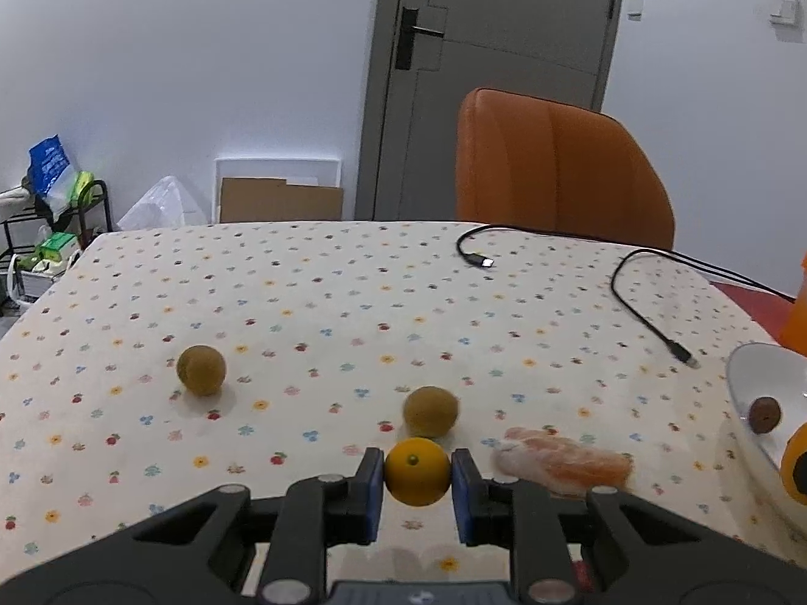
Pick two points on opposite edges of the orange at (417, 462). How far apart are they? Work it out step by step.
Physical size ≈ 2.1 cm
Endpoints: (417, 437), (417, 506)
Apparent size = 506 − 437 = 69 px
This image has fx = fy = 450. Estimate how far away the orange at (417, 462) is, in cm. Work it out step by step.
Distance from the camera = focal length × physical size ÷ apparent size = 450 × 2.1 ÷ 69 = 13.7 cm
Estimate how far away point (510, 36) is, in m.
1.292
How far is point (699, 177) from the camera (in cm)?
103.4
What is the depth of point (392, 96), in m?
1.381
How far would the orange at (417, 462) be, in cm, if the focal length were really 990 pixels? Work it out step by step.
Distance from the camera = focal length × physical size ÷ apparent size = 990 × 2.1 ÷ 69 = 30.1 cm
